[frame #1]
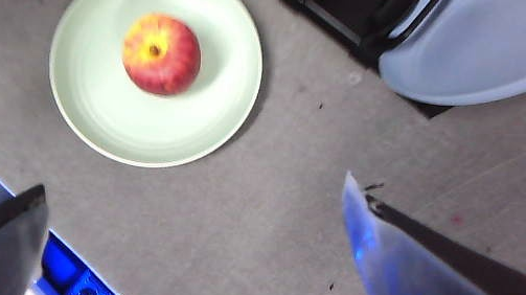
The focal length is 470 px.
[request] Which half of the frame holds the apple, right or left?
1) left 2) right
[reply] 1
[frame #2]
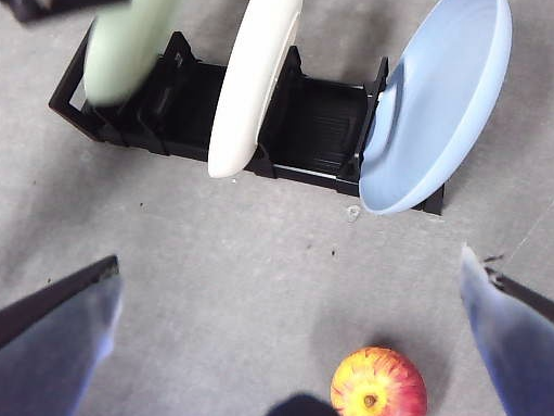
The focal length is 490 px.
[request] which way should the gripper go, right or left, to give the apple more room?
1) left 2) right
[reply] 1
